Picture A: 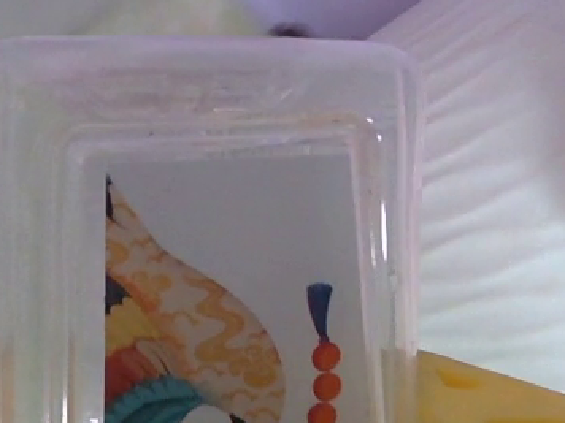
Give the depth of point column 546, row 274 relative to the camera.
Approx. 7.8 in.
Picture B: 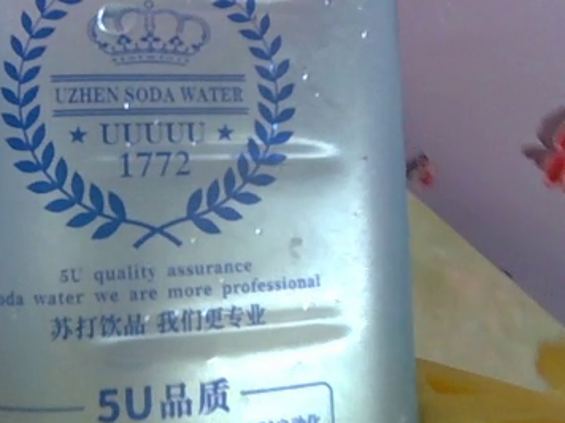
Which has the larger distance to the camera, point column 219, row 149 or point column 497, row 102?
Point column 497, row 102.
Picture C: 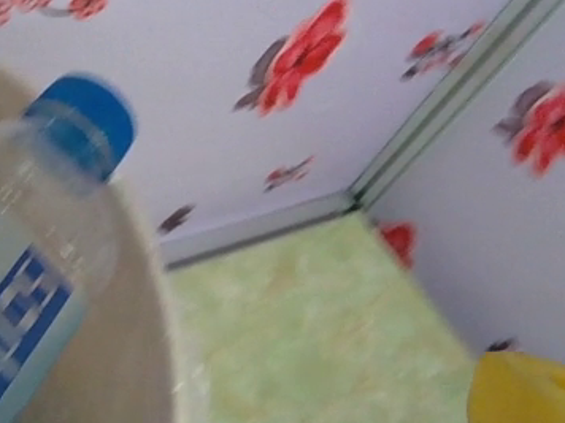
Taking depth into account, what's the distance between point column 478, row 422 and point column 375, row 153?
Approx. 26.9 in.
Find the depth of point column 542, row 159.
Approx. 27.2 in.
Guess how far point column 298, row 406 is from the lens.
Approx. 22.1 in.
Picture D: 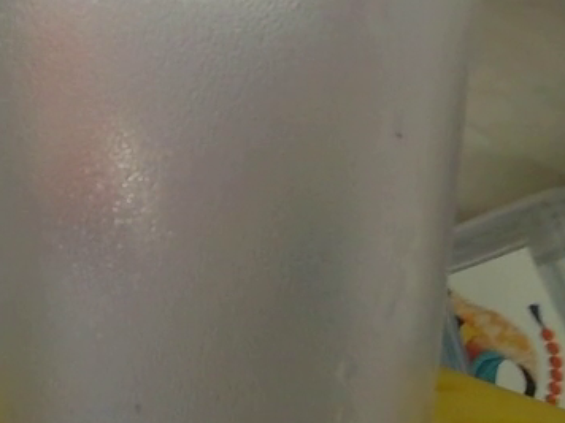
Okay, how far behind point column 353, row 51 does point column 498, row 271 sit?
Approx. 4.5 in.
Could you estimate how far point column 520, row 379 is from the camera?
Approx. 6.6 in.
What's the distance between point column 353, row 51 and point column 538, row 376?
Approx. 5.1 in.
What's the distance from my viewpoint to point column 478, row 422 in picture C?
Approx. 4.0 in.
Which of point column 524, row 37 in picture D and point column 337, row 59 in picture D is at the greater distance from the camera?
Point column 524, row 37 in picture D.
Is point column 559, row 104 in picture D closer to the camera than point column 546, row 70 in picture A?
No.
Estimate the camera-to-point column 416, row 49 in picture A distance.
Approx. 9.7 in.
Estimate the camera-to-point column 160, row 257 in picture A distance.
Approx. 3.0 in.
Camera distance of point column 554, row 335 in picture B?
Approx. 26.6 in.
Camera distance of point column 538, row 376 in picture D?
Approx. 6.5 in.
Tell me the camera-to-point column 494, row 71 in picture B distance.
Approx. 27.4 in.
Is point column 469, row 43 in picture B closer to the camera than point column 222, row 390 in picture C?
No.
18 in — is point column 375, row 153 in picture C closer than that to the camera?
No.
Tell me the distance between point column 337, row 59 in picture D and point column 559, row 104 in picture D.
Approx. 8.5 in.
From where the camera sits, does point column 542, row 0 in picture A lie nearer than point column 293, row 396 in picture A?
No.
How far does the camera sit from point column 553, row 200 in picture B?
Approx. 28.2 in.
